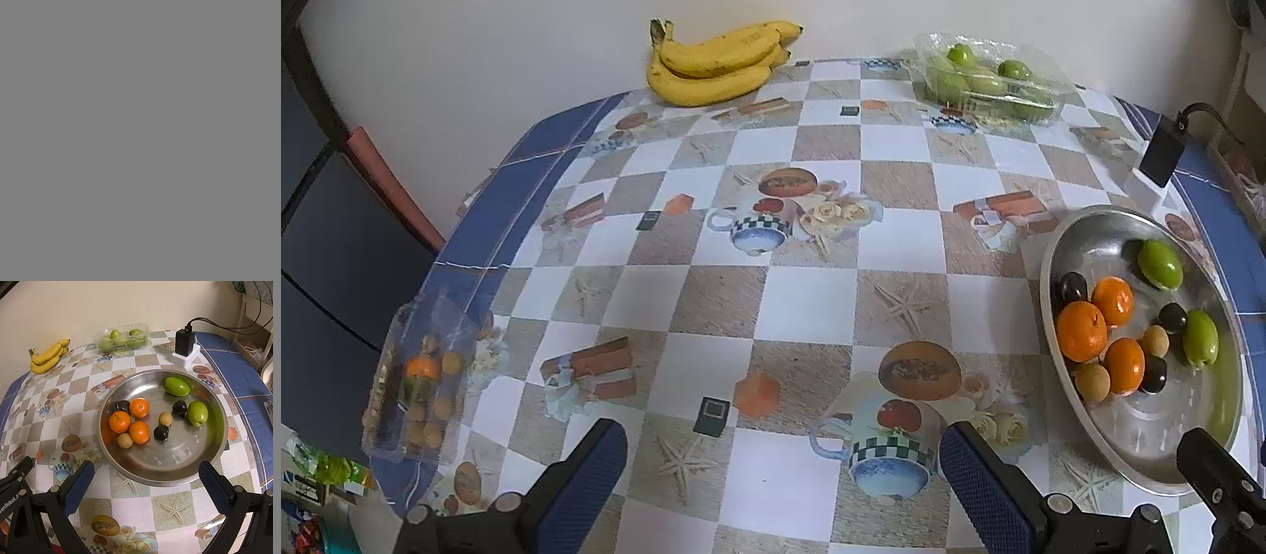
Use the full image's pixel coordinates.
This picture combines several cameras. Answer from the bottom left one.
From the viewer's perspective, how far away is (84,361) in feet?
1.321

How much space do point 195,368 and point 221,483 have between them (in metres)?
0.328

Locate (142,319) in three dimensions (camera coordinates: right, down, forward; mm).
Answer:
(17, -406, 418)

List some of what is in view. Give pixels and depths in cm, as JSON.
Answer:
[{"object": "steel bowl", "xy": [188, 466], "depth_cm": 19.1}, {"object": "white block", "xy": [185, 360], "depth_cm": 29.5}]

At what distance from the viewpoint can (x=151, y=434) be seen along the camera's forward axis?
0.762 feet

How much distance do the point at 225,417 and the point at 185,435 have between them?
0.084m

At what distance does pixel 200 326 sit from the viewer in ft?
1.386

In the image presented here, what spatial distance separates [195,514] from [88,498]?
18.4 centimetres

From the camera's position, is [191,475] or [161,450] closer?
[191,475]

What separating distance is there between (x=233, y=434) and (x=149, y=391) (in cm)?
20.3

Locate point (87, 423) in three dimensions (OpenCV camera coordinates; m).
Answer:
(-0.106, 0.011, 0.266)

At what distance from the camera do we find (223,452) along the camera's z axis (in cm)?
19.1

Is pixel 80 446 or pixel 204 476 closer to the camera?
pixel 204 476

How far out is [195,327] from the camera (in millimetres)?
430

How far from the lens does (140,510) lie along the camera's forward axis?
165mm

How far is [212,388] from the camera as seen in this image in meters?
0.268

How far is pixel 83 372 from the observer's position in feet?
1.196

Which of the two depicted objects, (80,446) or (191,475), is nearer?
(191,475)
